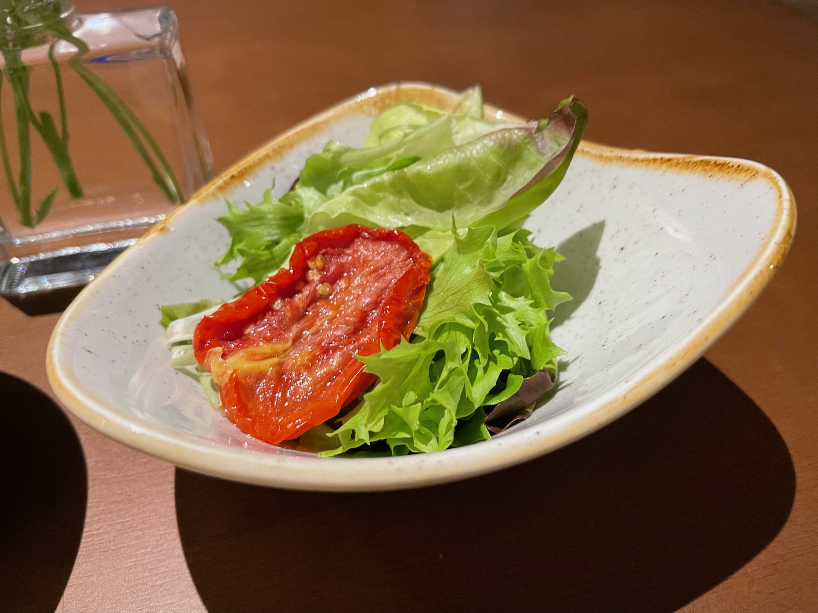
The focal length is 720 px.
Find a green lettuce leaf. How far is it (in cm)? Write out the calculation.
Location: (451, 181)
Endpoints: (306, 230), (569, 144)
Apparent span = sqrt((569 - 306)**2 + (230 - 144)**2) = 277 px
Real span ~ 7.3 cm
Distance from the camera = focal length * real span / apparent span = 720 * 7.3 / 277 = 19.0 cm
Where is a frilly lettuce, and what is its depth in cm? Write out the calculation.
Location: (459, 349)
Endpoints: (333, 454), (542, 248)
Apparent span = sqrt((542 - 333)**2 + (454 - 248)**2) = 293 px
Real span ~ 6.7 cm
Distance from the camera = focal length * real span / apparent span = 720 * 6.7 / 293 = 16.5 cm
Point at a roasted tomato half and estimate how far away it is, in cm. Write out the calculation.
Location: (312, 329)
Endpoints: (224, 408), (412, 241)
Apparent span = sqrt((412 - 224)**2 + (408 - 241)**2) = 251 px
Real span ~ 6.0 cm
Distance from the camera = focal length * real span / apparent span = 720 * 6.0 / 251 = 17.2 cm
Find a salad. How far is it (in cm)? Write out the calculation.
Location: (390, 287)
Endpoints: (226, 414), (586, 120)
Apparent span = sqrt((586 - 226)**2 + (414 - 120)**2) = 465 px
Real span ~ 11.3 cm
Distance from the camera = focal length * real span / apparent span = 720 * 11.3 / 465 = 17.5 cm
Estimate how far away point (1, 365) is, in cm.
20.3
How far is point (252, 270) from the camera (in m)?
0.202
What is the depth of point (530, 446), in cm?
13.0
